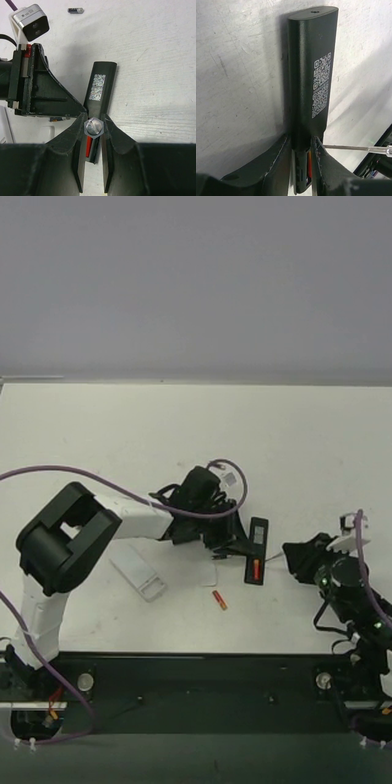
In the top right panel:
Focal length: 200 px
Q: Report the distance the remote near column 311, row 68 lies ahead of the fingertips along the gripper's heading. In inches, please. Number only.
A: 0.4
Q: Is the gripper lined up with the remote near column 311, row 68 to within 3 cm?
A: No
